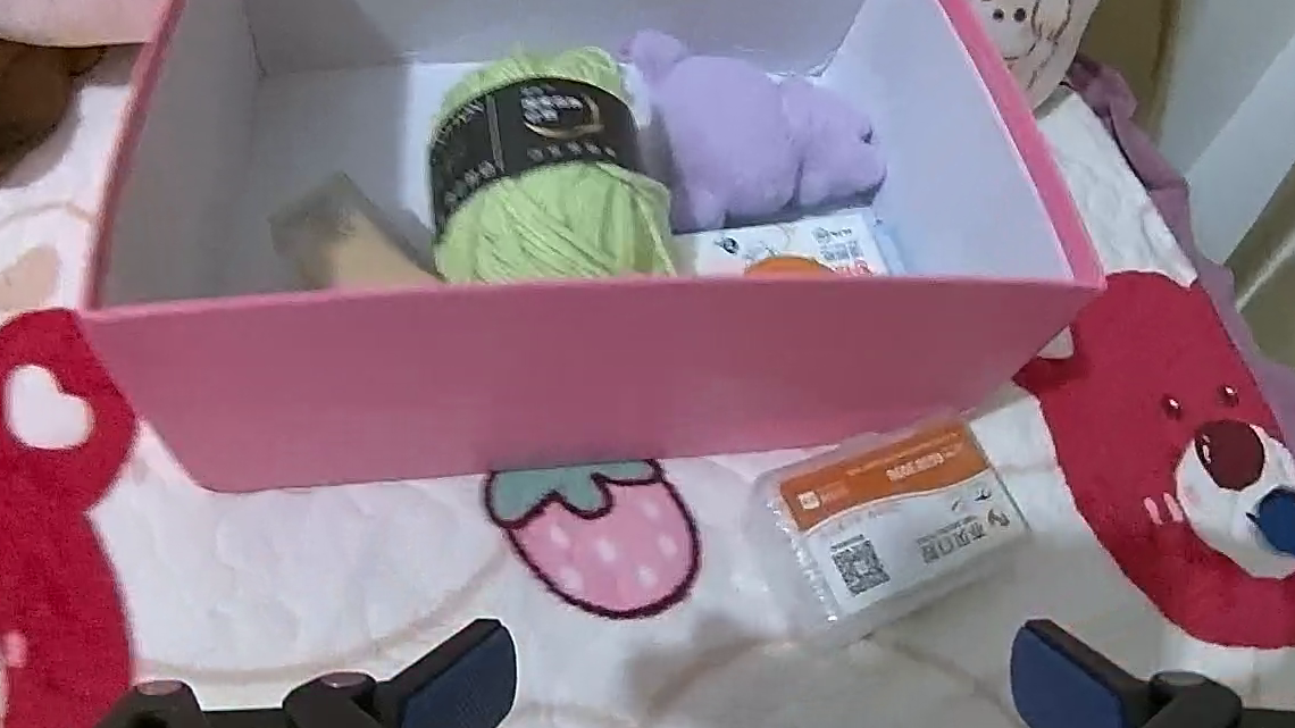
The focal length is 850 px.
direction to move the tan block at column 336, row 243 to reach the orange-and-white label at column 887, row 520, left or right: right
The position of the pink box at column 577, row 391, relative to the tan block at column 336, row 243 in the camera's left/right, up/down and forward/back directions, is 89 millimetres to the right, 51 millimetres down and 20 millimetres back.
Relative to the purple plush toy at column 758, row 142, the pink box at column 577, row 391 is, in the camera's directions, 51 millimetres to the left, 104 millimetres down and 93 millimetres back.
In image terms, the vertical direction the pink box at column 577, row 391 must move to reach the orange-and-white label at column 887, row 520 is down.
